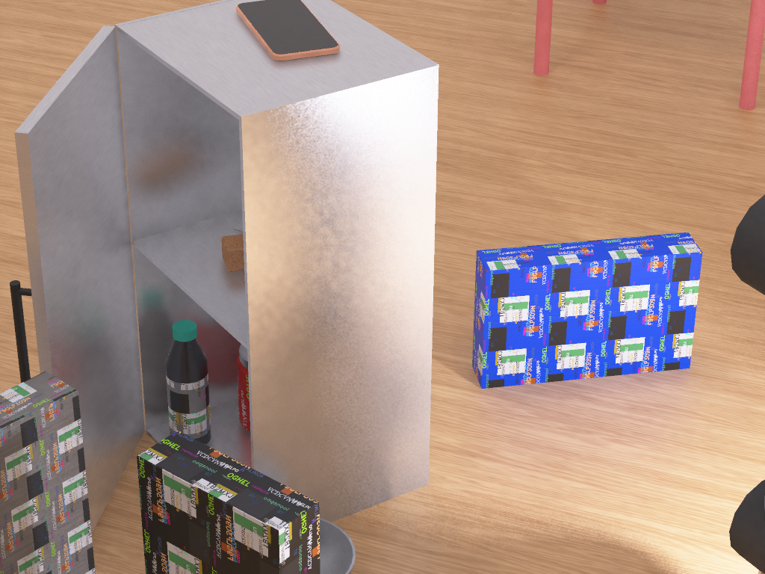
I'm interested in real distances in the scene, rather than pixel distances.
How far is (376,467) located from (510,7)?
1635mm

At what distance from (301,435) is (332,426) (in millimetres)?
42

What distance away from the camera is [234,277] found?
210.2 centimetres

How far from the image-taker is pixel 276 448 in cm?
206.0

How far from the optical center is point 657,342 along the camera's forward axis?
242.7cm

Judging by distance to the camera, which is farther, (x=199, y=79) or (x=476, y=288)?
(x=476, y=288)

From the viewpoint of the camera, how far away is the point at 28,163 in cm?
181.5

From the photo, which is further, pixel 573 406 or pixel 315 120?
pixel 573 406

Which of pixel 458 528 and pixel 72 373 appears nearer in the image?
pixel 72 373

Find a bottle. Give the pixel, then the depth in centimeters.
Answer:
(187,384), 223.1 centimeters

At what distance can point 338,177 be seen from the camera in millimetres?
1937

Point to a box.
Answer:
(585, 309)

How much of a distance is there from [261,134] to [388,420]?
1.463 feet

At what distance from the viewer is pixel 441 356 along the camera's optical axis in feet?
8.143

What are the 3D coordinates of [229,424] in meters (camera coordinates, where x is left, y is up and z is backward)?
(0.197, -0.176, -2.329)

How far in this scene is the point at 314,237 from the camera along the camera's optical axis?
1.954 m

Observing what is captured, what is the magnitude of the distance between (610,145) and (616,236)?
0.320m

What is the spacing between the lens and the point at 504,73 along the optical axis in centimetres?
330.8

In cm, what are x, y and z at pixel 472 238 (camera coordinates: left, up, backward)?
(-13.8, 7.4, -276.9)
